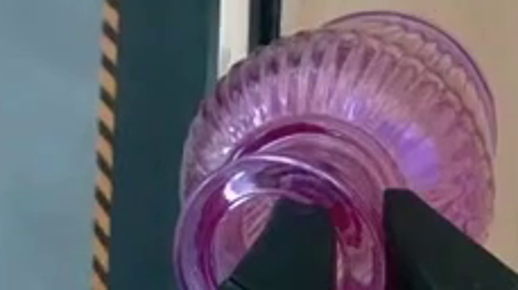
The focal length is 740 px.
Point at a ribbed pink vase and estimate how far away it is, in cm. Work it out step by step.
Pixel: (349, 114)
Endpoints: (184, 163), (493, 193)
Size in the image = √((493 − 184)² + (193 − 163)²) = 310 px
True size ≈ 5.3 cm
Distance = focal length × true size ÷ size in the image = 740 × 5.3 ÷ 310 = 12.7 cm
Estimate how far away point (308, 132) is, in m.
0.116
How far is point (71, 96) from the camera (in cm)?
144.2
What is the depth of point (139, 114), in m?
1.372
